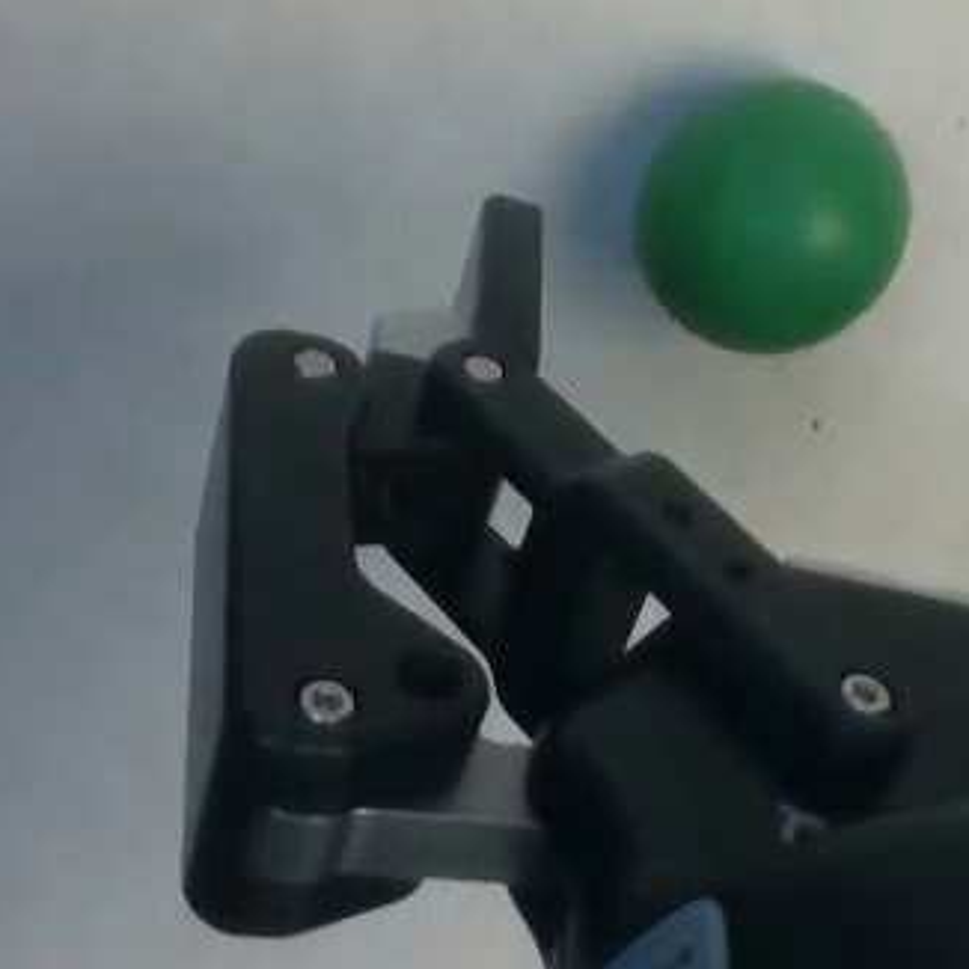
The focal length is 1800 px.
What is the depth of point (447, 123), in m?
0.303
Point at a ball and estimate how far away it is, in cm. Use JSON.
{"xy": [771, 203], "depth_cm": 27.5}
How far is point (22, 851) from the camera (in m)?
0.400
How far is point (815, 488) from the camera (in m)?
0.357
